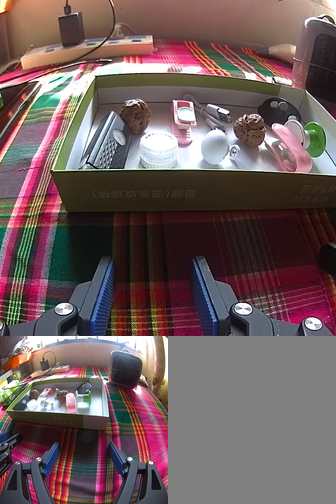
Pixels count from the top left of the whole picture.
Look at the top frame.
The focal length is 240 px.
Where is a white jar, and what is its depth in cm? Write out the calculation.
Location: (159, 150)
Opposite edges: (139, 150), (178, 150)
Span in the image = 178 - 139 = 39 px
Physical span ≈ 2.7 cm
Distance = focal length · physical span / span in the image = 240 · 2.7 / 39 = 16.6 cm
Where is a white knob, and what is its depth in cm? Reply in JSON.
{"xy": [215, 147], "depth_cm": 16.1}
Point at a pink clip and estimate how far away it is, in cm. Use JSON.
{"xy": [184, 121], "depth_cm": 17.8}
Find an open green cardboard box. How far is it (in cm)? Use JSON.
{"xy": [203, 193], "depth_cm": 13.5}
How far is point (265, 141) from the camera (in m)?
0.198
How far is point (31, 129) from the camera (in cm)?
21.6
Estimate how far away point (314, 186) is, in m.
0.130
